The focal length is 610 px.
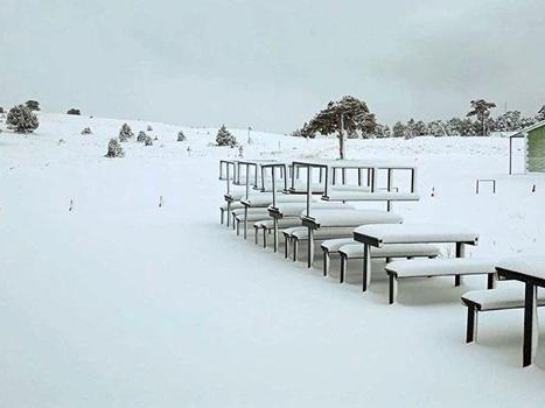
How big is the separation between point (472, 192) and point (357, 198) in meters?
9.91

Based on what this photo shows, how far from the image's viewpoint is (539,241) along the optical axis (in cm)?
871

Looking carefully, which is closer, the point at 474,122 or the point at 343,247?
the point at 343,247

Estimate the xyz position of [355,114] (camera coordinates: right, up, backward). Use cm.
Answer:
(285, 307, -2070)

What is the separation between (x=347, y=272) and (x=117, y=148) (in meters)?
22.0

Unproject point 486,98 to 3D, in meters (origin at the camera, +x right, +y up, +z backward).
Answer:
(14.12, 6.99, -39.47)

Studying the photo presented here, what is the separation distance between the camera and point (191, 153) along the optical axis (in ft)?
99.9

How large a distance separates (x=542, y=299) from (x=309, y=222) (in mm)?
3012

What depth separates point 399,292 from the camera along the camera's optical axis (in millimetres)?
5285

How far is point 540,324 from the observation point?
418cm

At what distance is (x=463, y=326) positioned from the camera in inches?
163

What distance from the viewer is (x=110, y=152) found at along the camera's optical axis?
2649cm

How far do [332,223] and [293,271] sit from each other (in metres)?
0.65

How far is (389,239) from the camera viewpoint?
4.98m

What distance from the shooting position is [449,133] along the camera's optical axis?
172 ft

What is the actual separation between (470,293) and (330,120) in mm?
16455

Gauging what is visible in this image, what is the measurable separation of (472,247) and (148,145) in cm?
2691

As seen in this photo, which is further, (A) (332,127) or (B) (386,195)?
(A) (332,127)

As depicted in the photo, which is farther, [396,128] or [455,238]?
[396,128]

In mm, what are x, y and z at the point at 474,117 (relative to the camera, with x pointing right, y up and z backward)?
(15796, 6804, -46742)

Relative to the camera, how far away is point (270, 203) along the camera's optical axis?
8.89 metres

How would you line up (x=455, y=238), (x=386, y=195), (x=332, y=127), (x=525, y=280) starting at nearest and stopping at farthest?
(x=525, y=280), (x=455, y=238), (x=386, y=195), (x=332, y=127)

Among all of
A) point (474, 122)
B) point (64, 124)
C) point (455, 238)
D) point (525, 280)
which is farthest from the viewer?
point (474, 122)
